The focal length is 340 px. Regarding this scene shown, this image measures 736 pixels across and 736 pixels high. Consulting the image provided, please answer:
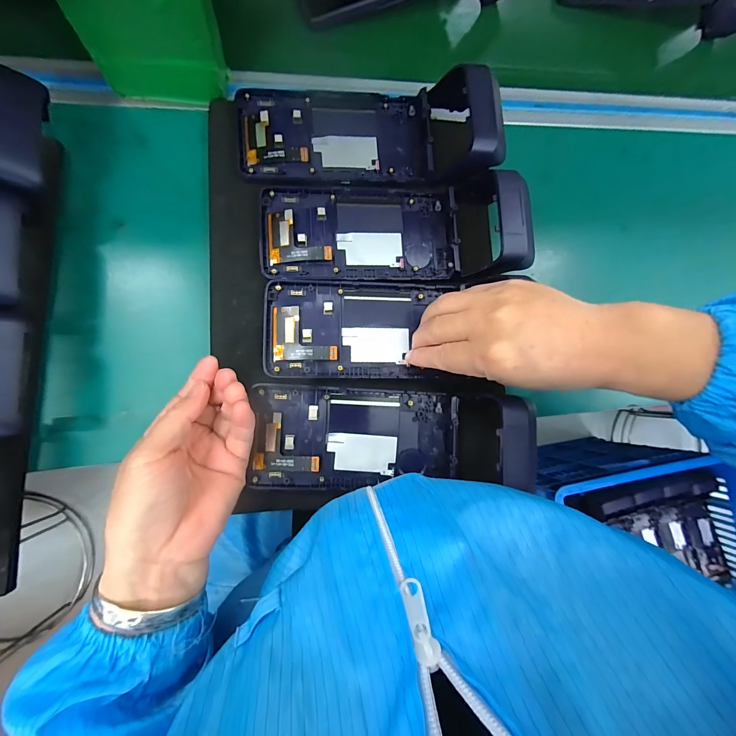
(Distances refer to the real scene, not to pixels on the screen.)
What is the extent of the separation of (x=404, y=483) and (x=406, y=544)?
49mm

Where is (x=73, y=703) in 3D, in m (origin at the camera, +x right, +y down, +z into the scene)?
(-0.146, 0.166, 0.169)

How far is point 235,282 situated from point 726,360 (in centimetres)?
32.0

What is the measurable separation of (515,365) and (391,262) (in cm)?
14.7

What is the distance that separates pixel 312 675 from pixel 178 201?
1.207ft

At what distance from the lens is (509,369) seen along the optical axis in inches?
7.93

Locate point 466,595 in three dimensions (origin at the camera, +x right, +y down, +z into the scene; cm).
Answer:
(4.7, 10.8, 16.3)

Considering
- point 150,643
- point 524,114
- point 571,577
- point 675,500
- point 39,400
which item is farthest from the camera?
point 675,500

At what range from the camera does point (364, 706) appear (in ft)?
0.457

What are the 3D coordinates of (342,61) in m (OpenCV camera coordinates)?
(-0.028, -0.331, 0.370)

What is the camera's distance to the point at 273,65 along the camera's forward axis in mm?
344

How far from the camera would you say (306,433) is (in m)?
0.271

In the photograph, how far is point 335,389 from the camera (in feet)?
0.909

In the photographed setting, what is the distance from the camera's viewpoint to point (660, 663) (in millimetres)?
142

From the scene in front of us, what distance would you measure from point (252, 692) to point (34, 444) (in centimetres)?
24.2

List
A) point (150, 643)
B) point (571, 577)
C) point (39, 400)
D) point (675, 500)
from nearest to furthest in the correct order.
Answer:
point (571, 577)
point (150, 643)
point (39, 400)
point (675, 500)

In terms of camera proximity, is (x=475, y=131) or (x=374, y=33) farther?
(x=374, y=33)

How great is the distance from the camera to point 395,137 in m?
0.307

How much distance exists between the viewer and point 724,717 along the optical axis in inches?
5.00

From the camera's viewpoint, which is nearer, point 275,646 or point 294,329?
point 275,646

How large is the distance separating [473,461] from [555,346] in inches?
5.15

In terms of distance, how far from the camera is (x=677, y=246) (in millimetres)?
425

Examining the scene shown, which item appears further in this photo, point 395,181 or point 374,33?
point 374,33
